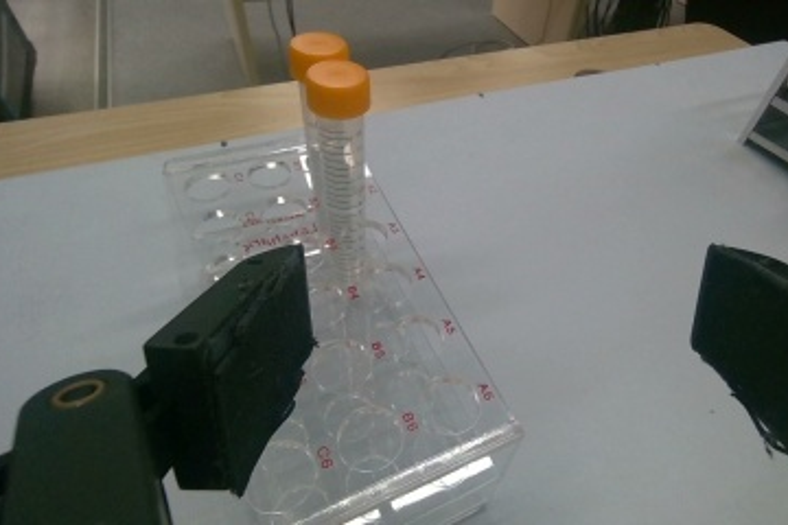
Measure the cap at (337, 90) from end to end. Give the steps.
Actual size ≈ 2.0 cm
Edges: (307, 90), (368, 90)
Size in the image = 368 - 307 = 61 px
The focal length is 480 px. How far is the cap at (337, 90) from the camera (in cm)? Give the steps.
Distance = focal length · actual size / size in the image = 480 · 2.0 / 61 = 15.7 cm
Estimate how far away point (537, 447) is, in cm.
20.3
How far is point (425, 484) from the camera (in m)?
0.126
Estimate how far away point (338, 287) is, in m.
0.163
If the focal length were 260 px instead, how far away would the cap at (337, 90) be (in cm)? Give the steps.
Distance = focal length · actual size / size in the image = 260 · 2.0 / 61 = 8.5 cm
